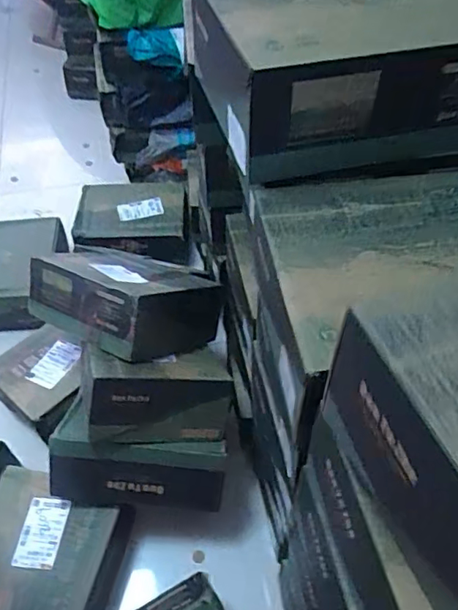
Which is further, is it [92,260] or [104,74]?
[104,74]

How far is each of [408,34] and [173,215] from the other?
1.053 m

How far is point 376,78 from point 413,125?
3.18 inches

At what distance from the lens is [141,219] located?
1.619 meters

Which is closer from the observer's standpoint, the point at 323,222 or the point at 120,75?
the point at 323,222

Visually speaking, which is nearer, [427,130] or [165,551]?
[427,130]

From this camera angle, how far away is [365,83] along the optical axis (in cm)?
56.8

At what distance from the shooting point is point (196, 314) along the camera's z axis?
3.538 ft

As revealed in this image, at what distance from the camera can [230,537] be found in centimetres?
105.7

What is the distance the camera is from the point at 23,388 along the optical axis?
3.987 feet

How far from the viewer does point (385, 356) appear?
29.7 centimetres

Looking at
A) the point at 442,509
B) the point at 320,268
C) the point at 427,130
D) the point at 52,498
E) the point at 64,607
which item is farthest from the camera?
the point at 52,498

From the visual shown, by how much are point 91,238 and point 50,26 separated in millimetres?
1391

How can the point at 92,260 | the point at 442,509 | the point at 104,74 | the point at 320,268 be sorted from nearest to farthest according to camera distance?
the point at 442,509
the point at 320,268
the point at 92,260
the point at 104,74

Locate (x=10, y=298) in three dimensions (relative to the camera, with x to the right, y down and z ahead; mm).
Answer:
(-575, -14, 1432)

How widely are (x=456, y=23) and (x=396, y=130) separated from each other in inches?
7.64

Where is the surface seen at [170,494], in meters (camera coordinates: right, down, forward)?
(-0.111, 0.359, 0.991)

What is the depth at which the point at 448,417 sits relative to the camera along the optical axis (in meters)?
0.270

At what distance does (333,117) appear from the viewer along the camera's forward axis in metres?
0.592

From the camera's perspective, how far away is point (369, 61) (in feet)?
1.805

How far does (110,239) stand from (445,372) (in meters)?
1.404

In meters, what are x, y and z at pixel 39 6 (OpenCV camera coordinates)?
(-0.836, -1.309, 2.491)

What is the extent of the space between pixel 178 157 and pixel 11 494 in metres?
1.195
